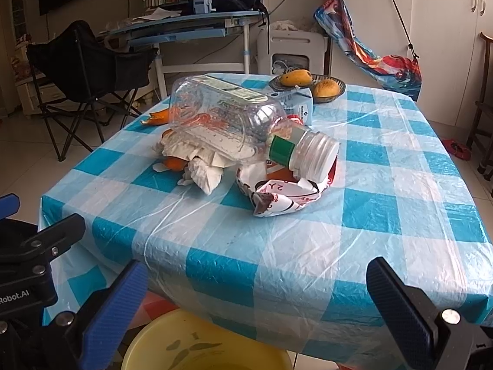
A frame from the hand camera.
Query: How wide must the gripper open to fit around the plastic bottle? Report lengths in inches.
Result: 2.6 inches
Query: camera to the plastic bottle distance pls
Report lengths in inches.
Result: 8.9 inches
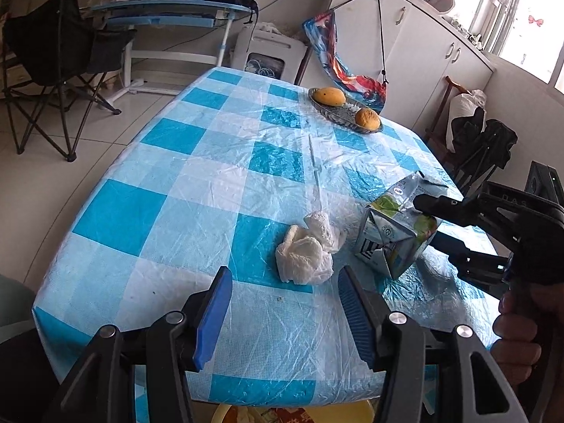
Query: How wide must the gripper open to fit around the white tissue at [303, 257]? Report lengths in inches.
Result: 1.4 inches
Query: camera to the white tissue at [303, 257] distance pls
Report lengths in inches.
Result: 5.7 inches
